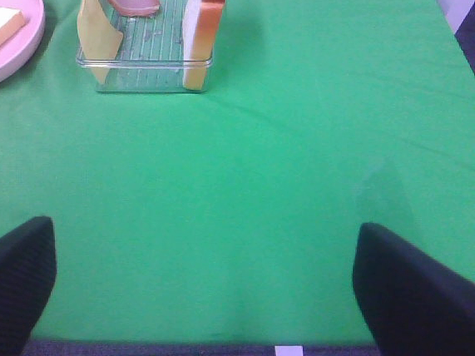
how much left or right till im lined up with the bacon strip
A) 0.084 metres right
B) 0.084 metres left
B) 0.084 metres left
side-to-side offset of the cheese slice seen at column 101, row 40 from fingertips
A) 0.105 metres right
B) 0.105 metres left
B) 0.105 metres left
Please report the distance between the lens and the cheese slice seen at column 101, row 40.
A) 0.239 metres
B) 0.790 metres
C) 0.435 metres
C) 0.435 metres
